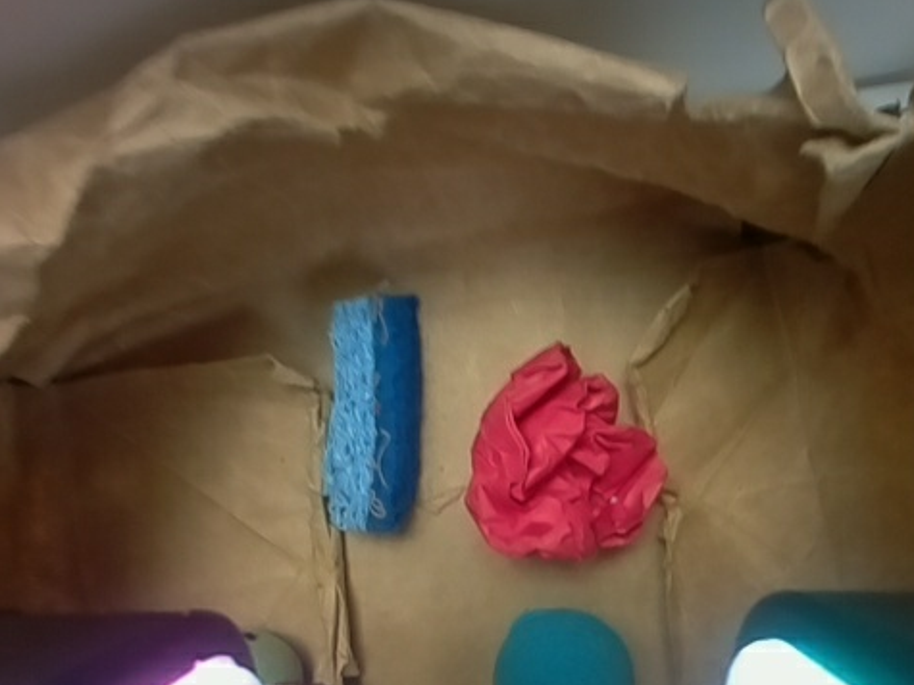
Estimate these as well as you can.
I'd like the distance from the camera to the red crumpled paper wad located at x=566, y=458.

6.6 inches

